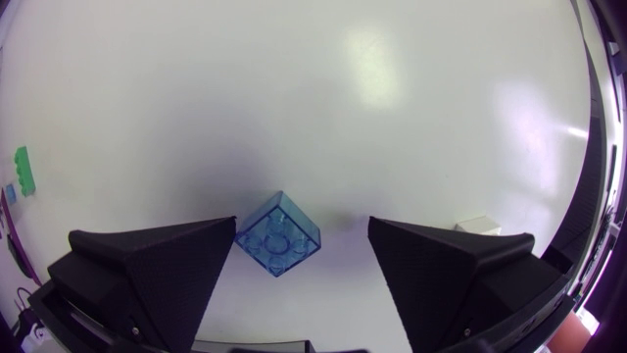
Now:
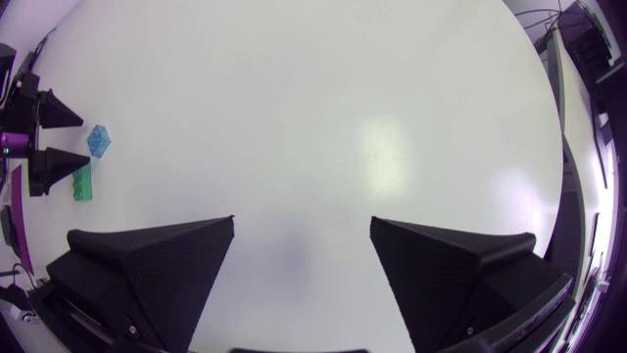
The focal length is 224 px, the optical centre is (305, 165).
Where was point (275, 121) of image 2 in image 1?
[144, 8]
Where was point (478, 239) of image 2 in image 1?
on the gripper
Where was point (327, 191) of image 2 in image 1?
[219, 79]
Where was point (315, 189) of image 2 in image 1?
[200, 81]
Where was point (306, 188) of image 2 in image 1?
[185, 84]
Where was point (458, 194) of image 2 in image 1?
[475, 69]
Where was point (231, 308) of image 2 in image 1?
hidden
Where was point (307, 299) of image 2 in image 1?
[235, 266]
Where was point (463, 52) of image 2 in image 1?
out of view
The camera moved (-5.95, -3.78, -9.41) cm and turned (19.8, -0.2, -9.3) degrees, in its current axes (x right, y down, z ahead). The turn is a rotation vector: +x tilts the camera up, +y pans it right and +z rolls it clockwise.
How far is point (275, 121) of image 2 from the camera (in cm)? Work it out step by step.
In image 1: (144, 8)
Lens distortion: too large to triangulate
Depth by eye ≈ 21.4 cm
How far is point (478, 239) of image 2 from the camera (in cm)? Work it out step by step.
In image 1: it moves with the camera, so can't triangulate
Depth by eye ≈ 5.2 cm
